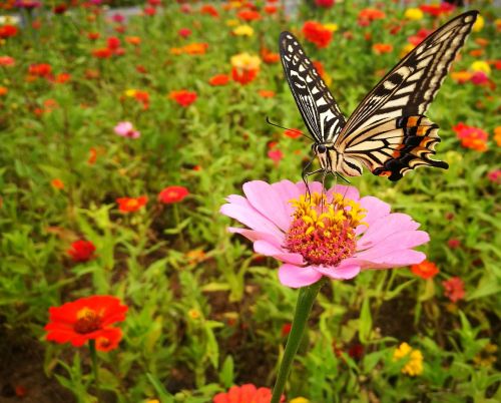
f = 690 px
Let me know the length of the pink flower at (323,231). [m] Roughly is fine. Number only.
0.06
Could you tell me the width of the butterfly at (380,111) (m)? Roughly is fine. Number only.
0.07
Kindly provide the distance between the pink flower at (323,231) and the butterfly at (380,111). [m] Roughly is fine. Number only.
0.05
